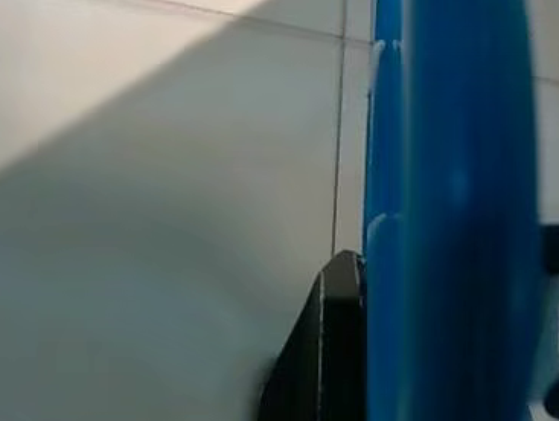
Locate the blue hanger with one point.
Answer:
(451, 203)

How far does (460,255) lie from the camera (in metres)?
0.06

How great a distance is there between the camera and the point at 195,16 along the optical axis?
0.77 m

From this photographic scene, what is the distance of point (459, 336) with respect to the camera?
0.06m

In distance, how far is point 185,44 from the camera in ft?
2.50

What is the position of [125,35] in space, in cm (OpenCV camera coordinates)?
(-18.2, -20.8, 74.8)

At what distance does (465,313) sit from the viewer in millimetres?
61

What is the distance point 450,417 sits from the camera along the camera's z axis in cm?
6.3

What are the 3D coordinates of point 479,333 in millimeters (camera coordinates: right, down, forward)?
(20, 12, 61)

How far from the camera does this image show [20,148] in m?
0.71

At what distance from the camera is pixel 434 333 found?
0.205 feet
